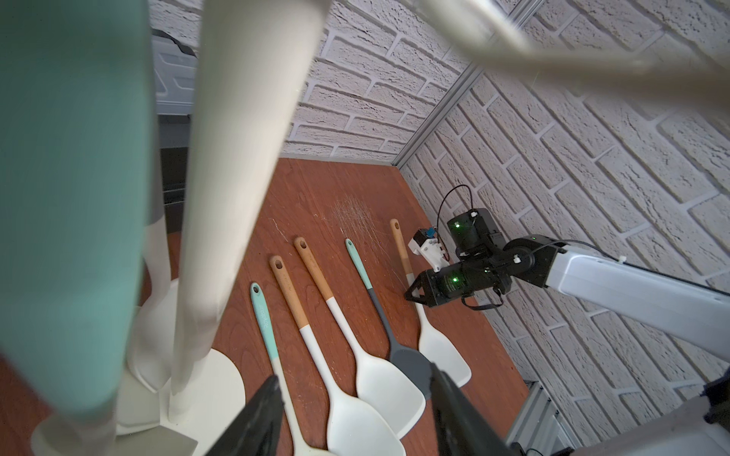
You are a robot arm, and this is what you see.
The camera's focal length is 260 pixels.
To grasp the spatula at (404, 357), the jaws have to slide right.
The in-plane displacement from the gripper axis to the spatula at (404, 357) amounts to 85 mm right and 320 mm down.
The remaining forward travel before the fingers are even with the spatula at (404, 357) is 271 mm.
